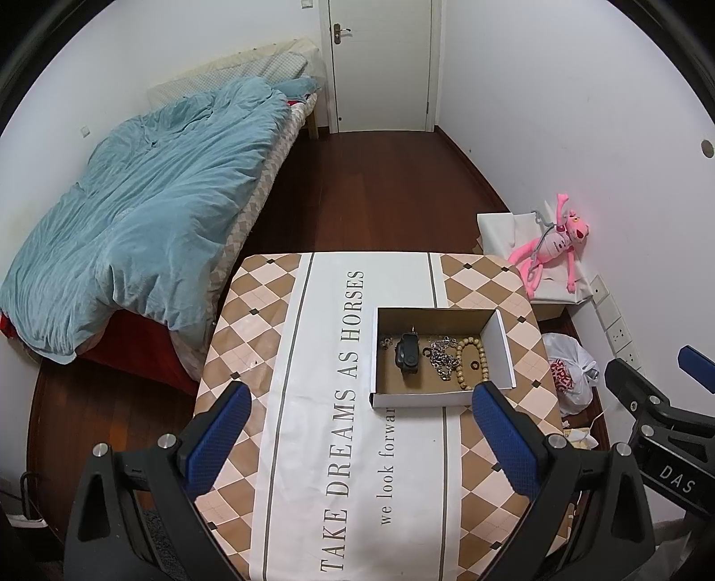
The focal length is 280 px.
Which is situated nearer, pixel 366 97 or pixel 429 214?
pixel 429 214

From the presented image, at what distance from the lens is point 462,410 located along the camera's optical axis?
34.2 centimetres

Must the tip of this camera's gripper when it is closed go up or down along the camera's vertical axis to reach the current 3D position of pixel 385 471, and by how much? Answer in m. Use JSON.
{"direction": "down", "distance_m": 0.177}

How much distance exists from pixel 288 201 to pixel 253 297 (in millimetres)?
1119

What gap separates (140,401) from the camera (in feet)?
2.529

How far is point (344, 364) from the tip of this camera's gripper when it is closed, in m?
0.268

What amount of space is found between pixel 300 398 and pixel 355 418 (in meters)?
0.081

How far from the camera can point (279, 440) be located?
0.326 m

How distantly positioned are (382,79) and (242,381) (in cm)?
233.7

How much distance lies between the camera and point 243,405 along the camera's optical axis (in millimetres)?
101

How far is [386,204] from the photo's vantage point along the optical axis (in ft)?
4.476

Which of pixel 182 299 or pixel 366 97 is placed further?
pixel 366 97

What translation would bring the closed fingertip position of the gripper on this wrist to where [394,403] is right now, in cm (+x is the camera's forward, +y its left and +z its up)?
(19.5, -4.5, -9.0)

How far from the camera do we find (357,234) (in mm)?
1231

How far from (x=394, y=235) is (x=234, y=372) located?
1003mm

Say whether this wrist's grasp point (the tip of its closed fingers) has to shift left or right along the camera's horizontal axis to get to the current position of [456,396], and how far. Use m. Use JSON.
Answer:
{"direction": "right", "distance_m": 0.118}

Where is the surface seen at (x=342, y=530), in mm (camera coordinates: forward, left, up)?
(253, 20, -281)

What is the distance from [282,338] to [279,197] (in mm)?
1280

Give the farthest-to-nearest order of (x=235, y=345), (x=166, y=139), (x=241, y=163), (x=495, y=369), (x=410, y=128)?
(x=410, y=128) > (x=166, y=139) > (x=241, y=163) > (x=235, y=345) > (x=495, y=369)

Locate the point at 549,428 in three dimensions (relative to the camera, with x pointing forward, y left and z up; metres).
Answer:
(0.305, -0.287, -0.188)

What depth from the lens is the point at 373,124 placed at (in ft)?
6.656

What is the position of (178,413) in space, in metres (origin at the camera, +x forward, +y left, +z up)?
(0.764, 0.637, -0.388)

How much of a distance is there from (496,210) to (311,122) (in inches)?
62.80

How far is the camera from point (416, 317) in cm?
37.8

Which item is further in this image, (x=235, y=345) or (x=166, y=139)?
(x=166, y=139)

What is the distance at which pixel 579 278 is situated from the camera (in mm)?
726

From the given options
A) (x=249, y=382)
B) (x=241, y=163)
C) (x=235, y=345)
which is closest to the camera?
(x=249, y=382)
